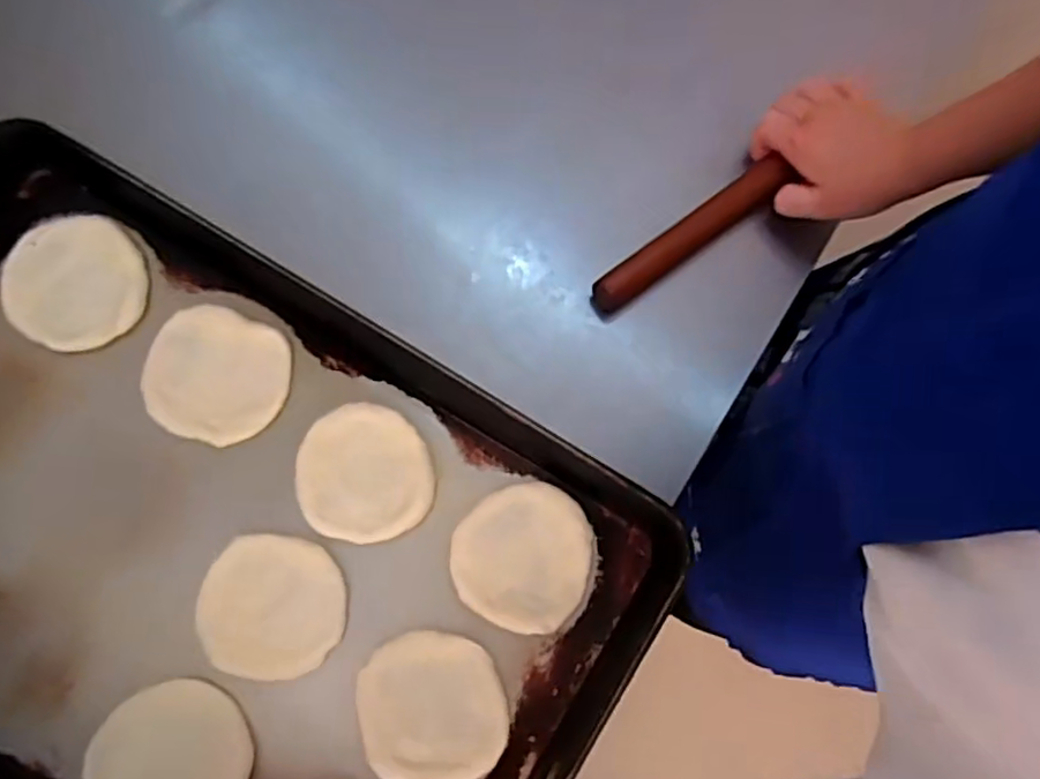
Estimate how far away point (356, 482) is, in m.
0.529
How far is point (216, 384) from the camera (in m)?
0.539
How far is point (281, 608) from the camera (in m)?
0.514
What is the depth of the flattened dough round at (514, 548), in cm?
52.5
